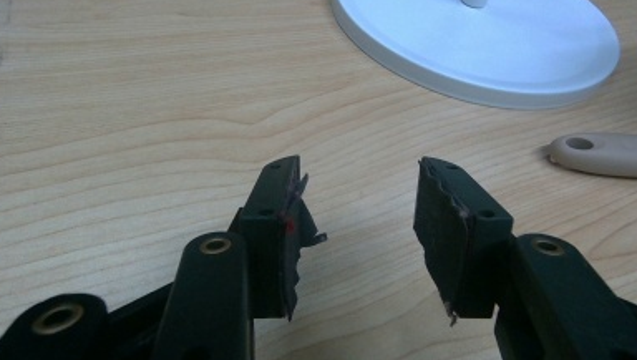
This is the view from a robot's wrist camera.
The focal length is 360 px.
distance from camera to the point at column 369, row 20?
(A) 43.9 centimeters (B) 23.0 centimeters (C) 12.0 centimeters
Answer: B
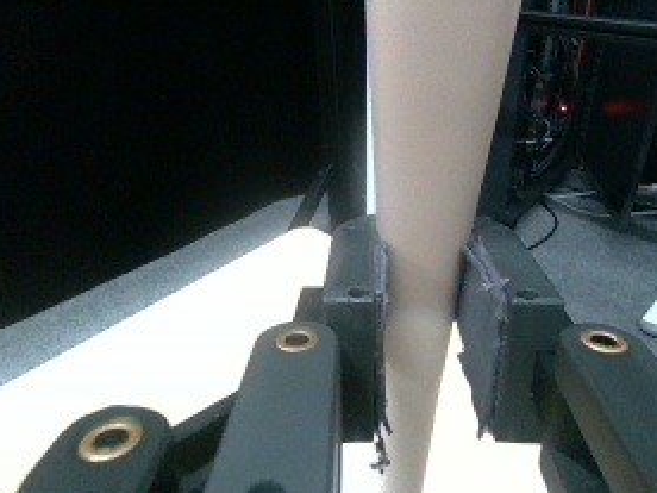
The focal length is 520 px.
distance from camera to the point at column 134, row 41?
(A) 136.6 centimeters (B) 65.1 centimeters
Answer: A
